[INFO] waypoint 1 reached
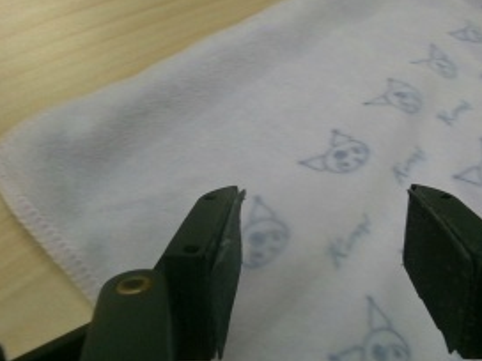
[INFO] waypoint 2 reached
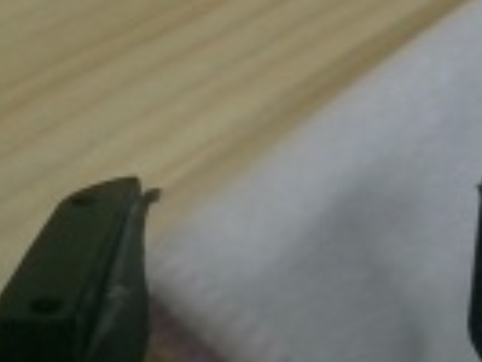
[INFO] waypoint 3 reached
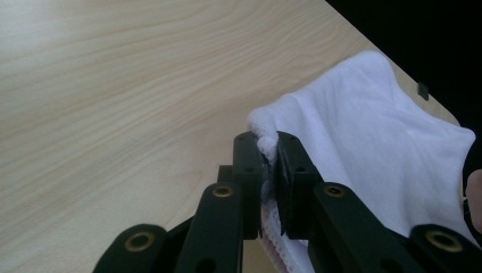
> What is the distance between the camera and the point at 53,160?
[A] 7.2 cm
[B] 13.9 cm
[B] 13.9 cm
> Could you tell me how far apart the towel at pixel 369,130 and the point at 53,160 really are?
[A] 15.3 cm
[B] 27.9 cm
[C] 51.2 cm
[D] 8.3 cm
[B] 27.9 cm
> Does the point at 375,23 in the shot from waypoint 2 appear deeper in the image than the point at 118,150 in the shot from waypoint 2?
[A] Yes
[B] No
[A] Yes
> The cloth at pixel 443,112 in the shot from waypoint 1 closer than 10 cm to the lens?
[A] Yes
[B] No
[B] No
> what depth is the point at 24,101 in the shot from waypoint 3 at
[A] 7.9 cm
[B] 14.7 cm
[B] 14.7 cm
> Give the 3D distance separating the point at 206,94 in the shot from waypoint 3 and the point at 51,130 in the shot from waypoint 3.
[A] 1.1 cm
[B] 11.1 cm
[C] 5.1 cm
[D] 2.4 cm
[B] 11.1 cm
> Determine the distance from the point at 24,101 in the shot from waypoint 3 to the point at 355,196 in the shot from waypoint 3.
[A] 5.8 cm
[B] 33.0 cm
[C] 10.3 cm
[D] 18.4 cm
[D] 18.4 cm
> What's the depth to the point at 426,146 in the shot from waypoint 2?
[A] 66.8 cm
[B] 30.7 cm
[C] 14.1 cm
[C] 14.1 cm
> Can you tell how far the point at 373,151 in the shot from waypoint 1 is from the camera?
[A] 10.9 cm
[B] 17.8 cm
[B] 17.8 cm
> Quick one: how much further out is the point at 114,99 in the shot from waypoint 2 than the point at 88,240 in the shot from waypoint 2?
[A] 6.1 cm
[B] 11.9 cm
[A] 6.1 cm
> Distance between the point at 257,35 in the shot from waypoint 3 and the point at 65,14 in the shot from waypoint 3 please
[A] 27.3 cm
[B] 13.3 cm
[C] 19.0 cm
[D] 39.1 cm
[C] 19.0 cm
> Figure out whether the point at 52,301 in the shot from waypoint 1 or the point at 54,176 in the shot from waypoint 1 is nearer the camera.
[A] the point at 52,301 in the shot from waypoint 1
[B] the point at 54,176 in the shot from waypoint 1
[A] the point at 52,301 in the shot from waypoint 1
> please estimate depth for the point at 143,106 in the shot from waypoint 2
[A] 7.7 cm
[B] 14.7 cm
[B] 14.7 cm
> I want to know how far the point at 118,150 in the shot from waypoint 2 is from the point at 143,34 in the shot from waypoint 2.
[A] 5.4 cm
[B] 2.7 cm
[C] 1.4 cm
[B] 2.7 cm
